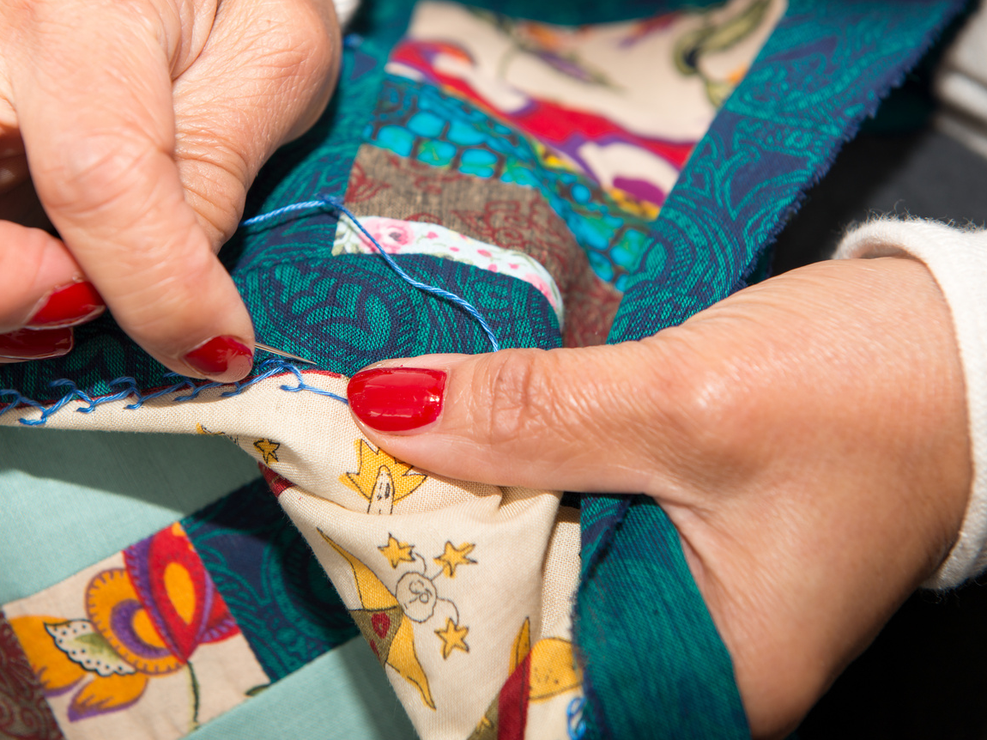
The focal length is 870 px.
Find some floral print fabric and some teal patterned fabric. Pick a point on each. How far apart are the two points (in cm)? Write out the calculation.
Floral print fabric: pixel (446, 249), depth ≈ 12.7 cm
Teal patterned fabric: pixel (270, 579), depth ≈ 13.1 cm
Gap in the image plane ≈ 5.6 cm
Depth gap = 13.1 − 12.7 = 0.4 cm
Distance = √(gap in the image plane² + depth gap²) = √(5.6² + 0.4²) = 5.6 cm
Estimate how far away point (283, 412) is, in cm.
11.3
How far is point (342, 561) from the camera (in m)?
0.114
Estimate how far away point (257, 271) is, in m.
0.124
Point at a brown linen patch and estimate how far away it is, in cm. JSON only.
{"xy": [492, 226], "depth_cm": 13.1}
